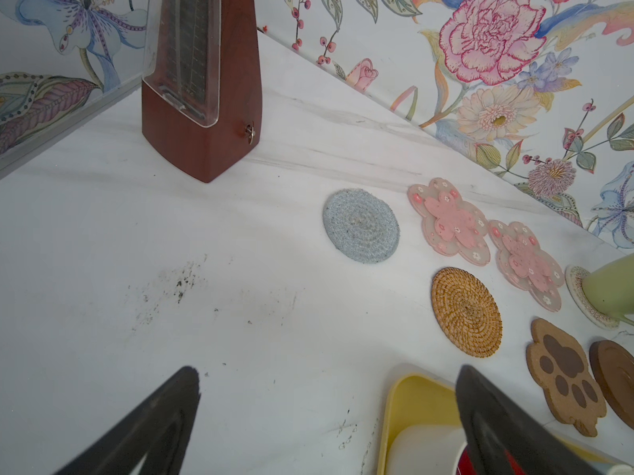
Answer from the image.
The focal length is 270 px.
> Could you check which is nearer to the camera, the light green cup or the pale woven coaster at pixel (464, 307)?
The pale woven coaster
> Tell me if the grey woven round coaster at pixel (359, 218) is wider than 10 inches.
No
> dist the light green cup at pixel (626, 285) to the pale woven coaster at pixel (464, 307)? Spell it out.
Eleven inches
